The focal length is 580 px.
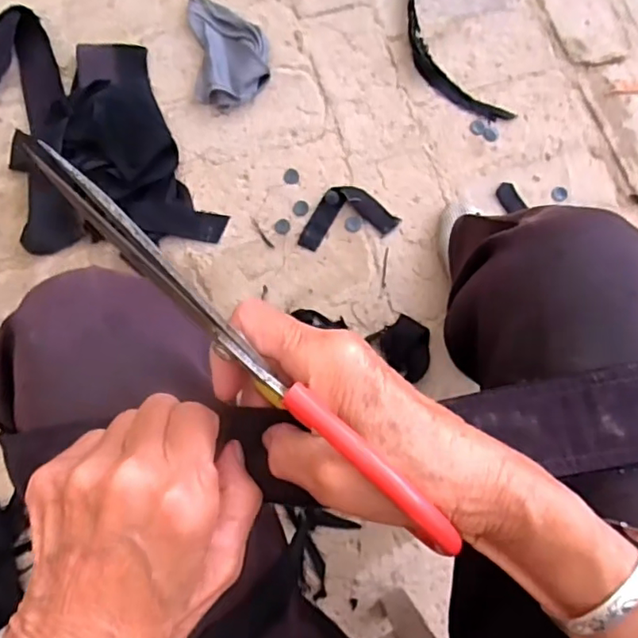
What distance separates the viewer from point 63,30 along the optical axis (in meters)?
0.85

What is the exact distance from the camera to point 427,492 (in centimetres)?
21.9

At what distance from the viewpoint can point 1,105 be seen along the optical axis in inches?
32.43

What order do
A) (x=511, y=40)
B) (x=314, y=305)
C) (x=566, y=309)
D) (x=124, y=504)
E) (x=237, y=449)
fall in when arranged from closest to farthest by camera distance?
1. (x=124, y=504)
2. (x=237, y=449)
3. (x=566, y=309)
4. (x=314, y=305)
5. (x=511, y=40)

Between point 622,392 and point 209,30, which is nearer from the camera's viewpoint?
point 622,392

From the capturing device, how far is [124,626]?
0.21 meters

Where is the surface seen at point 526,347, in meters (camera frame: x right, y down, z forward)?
(0.110, 0.015, 0.305)

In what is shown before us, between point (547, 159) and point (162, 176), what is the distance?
54.1cm

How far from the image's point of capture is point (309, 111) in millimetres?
829

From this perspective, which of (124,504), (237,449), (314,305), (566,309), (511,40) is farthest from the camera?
(511,40)

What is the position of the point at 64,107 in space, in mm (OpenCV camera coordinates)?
(-353, -293, 800)

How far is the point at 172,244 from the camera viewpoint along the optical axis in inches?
30.86

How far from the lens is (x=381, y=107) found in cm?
82.9

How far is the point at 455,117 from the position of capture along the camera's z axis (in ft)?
2.71

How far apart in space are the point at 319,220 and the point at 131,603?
624 millimetres

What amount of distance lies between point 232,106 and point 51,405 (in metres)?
0.64

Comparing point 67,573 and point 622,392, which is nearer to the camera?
point 67,573

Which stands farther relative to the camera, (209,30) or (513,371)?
(209,30)

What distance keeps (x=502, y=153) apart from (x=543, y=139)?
0.07 metres

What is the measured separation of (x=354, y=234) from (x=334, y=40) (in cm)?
30.7

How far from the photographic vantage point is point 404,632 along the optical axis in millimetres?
552

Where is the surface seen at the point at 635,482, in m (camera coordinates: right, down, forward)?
(0.156, 0.081, 0.284)

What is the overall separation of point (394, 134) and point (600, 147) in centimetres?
29.3
